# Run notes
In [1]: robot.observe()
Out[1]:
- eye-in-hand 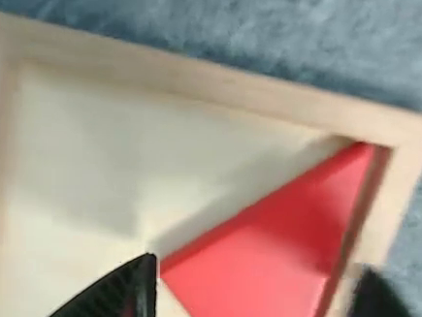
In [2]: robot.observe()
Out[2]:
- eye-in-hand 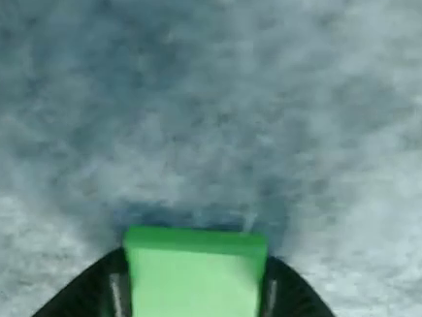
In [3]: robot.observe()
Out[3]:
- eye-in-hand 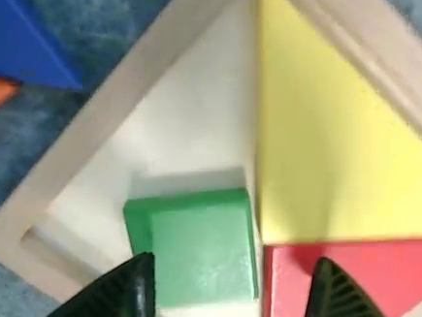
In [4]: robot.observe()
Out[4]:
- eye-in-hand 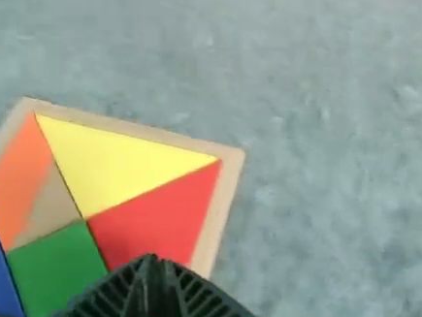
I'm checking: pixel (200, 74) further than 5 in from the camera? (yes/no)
Yes
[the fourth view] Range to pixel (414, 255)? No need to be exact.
8 in
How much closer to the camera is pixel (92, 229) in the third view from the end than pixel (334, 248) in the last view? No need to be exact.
3 in
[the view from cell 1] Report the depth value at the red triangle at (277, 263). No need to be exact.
5 in
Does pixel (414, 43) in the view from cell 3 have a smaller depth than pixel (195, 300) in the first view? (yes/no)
Yes
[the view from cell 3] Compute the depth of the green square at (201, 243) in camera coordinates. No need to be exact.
5 in
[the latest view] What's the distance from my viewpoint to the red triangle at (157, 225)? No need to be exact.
8 in
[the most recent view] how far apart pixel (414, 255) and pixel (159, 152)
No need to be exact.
5 in
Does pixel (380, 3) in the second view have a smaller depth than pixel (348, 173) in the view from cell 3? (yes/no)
Yes
